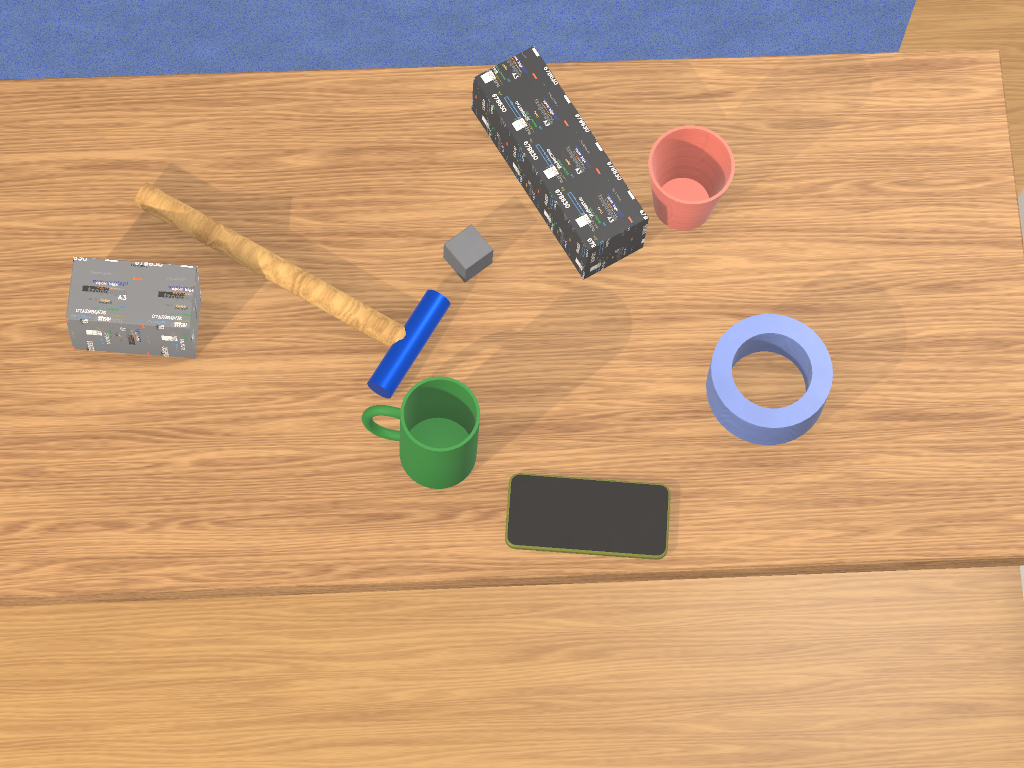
Tell me the distance between the cup at pixel (689, 175) and the box at pixel (559, 162).
(a) 0.15 meters
(b) 0.08 meters
Answer:
(a)
Tell me the distance between the hammer at pixel (310, 288) and the spot at (871, 633).
(a) 0.58 meters
(b) 1.39 meters
(c) 0.90 meters
(d) 2.16 meters
Answer:
(c)
Tell me the distance between the spot at (458, 239) and the mug at pixel (433, 431).
(a) 0.09 meters
(b) 0.19 meters
Answer:
(b)
Tell me the distance between the spot at (792, 546) and the spot at (569, 173).
(a) 0.20 meters
(b) 0.41 meters
Answer:
(b)
Tell me the distance between the spot at (97, 279) and the spot at (421, 342).
(a) 0.31 meters
(b) 0.56 meters
(c) 0.09 meters
(d) 0.17 meters
Answer:
(a)
How far does the camera sit from the hammer at pixel (310, 288)?
(a) 5.52 meters
(b) 2.97 meters
Answer:
(b)
